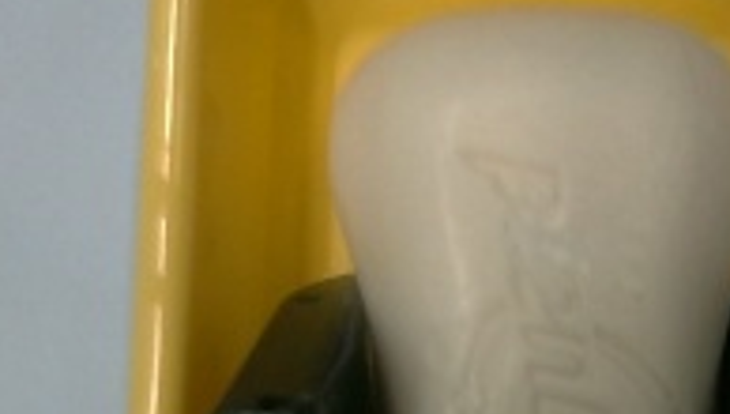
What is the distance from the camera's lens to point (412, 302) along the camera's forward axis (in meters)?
0.07

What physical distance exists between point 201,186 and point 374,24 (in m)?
0.04

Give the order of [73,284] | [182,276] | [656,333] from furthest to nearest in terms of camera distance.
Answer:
1. [73,284]
2. [182,276]
3. [656,333]

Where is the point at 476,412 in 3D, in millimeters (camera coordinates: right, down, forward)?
(10, 18, 70)

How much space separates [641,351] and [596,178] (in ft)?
0.05

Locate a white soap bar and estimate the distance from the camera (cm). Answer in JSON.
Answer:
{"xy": [547, 400], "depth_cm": 6.9}

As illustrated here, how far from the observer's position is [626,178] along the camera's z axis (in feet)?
0.23

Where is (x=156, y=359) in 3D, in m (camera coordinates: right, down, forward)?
(-0.023, 0.017, 0.095)

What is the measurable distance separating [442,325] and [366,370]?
1.3 cm

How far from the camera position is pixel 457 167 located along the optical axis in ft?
0.24

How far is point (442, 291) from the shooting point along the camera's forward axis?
0.07 meters

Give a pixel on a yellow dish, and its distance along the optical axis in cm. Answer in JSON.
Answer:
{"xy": [171, 231], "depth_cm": 9.6}

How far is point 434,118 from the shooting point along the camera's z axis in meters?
0.08

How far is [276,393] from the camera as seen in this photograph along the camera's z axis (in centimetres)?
6.9

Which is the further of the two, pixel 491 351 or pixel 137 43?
pixel 137 43

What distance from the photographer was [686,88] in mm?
74

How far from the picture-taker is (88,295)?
13.2cm

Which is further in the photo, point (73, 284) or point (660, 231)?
point (73, 284)

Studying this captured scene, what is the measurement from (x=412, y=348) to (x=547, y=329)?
1.3 centimetres
